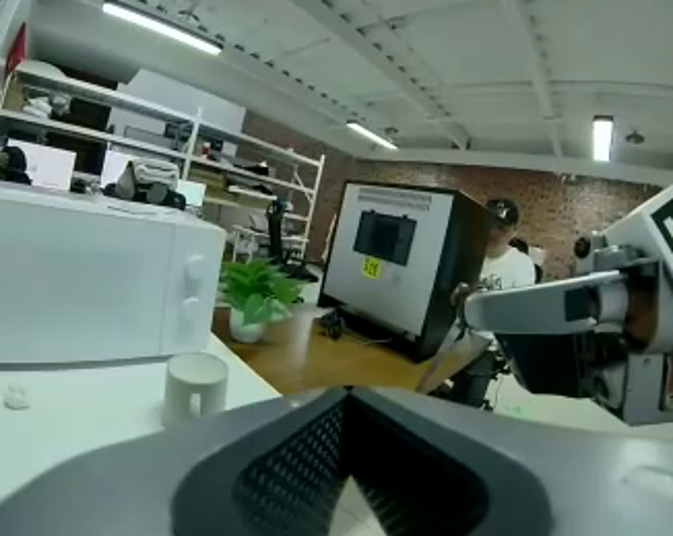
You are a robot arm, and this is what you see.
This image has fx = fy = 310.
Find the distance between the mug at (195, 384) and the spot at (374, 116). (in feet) 16.2
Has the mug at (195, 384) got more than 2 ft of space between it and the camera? No
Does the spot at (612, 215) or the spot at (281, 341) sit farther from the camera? spot at (612, 215)
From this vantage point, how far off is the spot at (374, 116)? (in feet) 14.9
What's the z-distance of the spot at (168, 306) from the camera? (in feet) 1.6
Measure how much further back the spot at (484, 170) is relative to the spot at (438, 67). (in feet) 5.4
